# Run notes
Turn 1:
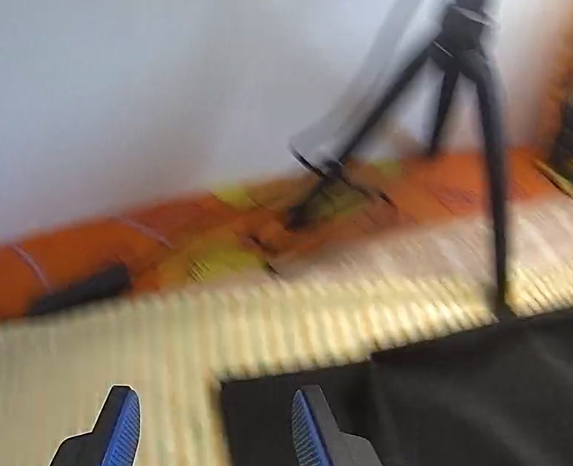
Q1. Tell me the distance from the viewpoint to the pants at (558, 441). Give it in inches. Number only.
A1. 8.0

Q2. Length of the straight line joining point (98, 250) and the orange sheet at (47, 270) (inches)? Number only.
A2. 1.5

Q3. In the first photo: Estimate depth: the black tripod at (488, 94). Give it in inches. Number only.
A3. 9.5

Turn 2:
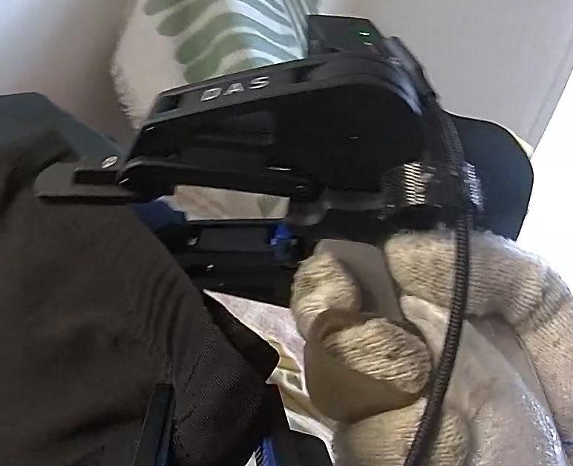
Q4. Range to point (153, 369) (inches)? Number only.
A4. 5.1

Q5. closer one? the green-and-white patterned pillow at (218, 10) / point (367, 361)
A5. point (367, 361)

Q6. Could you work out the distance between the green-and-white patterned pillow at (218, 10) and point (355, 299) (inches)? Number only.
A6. 23.7

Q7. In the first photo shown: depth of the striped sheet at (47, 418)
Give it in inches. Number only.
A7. 8.0

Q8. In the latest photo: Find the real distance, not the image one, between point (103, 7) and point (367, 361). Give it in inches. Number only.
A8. 27.4

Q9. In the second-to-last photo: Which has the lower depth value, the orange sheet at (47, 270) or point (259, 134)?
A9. orange sheet at (47, 270)

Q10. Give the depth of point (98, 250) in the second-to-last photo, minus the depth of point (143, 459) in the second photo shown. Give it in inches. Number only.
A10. 8.8

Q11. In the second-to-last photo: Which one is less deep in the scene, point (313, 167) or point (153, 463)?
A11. point (153, 463)

